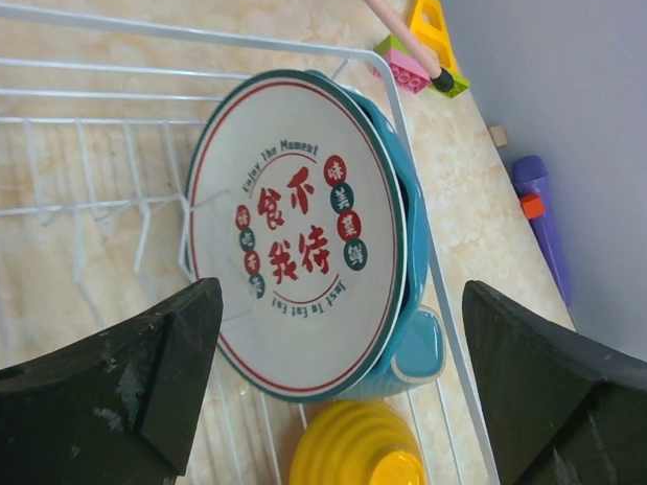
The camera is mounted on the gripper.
Left or right of the claw is the cream plate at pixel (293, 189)?
Answer:
left
Work out how far the yellow bowl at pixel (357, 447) is from the camera's viewpoint. Report lengths in cm. Round it.
Answer:
33
For alignment with the yellow bowl, is a left correction of the hand required? Reply YES or NO.
Answer:
NO
What's the camera depth reading for the cream plate, in cm? Round it.
Answer:
28
